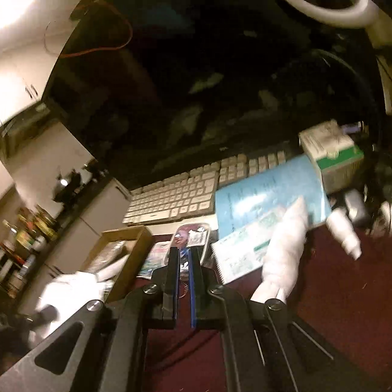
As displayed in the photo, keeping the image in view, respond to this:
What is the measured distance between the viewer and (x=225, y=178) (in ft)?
1.170

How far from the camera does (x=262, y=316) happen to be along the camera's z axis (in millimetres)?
60

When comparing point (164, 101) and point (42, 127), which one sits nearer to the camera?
point (164, 101)

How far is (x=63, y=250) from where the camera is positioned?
853mm

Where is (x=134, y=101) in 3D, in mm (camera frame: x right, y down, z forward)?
(-123, -199, 338)

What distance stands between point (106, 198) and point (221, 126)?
1105mm

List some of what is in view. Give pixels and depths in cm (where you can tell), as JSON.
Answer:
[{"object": "counter", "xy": [336, 286]}, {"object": "keyboard", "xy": [186, 193], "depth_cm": 39.3}, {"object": "blue booklet", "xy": [264, 193], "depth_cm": 27.5}, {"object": "white pouch", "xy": [285, 250], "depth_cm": 16.9}, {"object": "cardboard box", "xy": [125, 250]}, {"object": "green-and-white carton", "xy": [333, 153], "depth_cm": 18.4}]

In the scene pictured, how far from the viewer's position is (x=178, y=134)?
381 mm

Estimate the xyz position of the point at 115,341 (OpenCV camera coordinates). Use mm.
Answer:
(-26, 48, 43)

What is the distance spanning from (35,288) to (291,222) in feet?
3.820

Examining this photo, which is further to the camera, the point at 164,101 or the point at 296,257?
the point at 164,101

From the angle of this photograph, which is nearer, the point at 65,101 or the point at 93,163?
the point at 65,101

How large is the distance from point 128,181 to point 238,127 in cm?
33.0

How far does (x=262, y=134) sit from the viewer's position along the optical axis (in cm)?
34.3

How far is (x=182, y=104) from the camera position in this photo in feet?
1.094

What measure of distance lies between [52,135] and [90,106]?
4.567ft

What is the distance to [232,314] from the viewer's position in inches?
2.32

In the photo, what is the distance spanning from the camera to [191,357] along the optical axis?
6.15 inches
